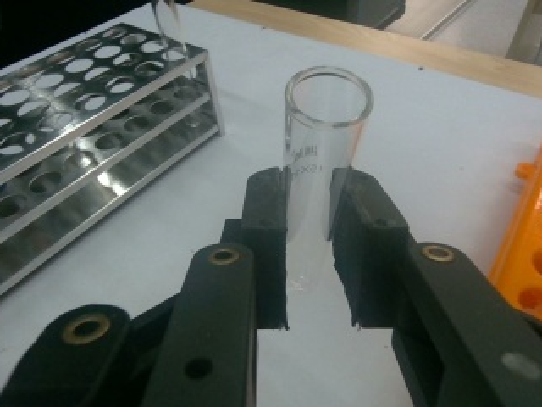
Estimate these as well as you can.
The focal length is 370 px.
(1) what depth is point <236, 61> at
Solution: Somewhere near 39.7 centimetres.
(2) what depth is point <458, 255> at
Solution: Somewhere near 7.2 centimetres.
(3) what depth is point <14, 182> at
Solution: Somewhere near 22.6 centimetres.
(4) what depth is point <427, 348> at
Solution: Somewhere near 6.9 centimetres.
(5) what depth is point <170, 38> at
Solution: Somewhere near 25.2 centimetres.
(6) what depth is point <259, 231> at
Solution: Somewhere near 7.7 centimetres.
